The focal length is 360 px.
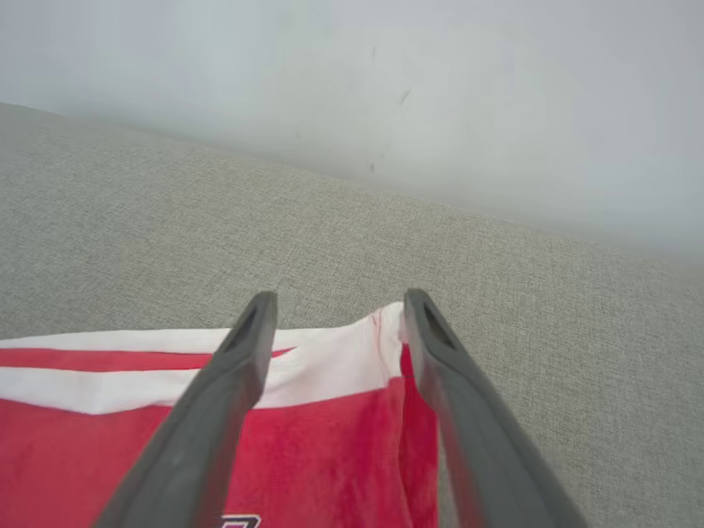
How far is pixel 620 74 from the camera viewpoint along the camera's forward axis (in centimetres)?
27.9

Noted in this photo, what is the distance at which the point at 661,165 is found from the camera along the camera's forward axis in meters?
0.312

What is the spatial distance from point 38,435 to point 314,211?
201 mm

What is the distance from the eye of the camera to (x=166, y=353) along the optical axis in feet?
0.611

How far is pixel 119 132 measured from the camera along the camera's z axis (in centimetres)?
34.5

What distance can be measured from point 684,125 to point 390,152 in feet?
0.855

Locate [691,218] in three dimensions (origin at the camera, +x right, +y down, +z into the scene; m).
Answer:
(0.329, -0.045, 0.334)

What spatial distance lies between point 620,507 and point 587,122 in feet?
0.987

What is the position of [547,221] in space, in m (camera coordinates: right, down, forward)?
(0.219, -0.047, 0.398)

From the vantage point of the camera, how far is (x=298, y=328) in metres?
0.198

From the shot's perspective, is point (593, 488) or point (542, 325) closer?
point (593, 488)

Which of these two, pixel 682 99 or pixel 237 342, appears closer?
pixel 237 342

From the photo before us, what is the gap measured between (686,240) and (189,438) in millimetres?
474

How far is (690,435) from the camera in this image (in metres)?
0.157

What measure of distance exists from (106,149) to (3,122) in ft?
0.513

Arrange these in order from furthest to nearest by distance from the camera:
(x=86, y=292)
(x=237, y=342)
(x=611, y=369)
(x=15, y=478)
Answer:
(x=86, y=292) > (x=611, y=369) > (x=15, y=478) > (x=237, y=342)

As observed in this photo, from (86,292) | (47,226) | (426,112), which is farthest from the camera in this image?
(426,112)

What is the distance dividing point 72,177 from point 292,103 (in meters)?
0.226

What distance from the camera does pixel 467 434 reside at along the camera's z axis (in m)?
0.064

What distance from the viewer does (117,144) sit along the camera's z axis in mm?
330

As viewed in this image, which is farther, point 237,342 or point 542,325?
point 542,325

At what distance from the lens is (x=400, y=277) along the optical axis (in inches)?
8.75

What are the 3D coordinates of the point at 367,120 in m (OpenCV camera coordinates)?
(0.016, -0.153, 0.391)
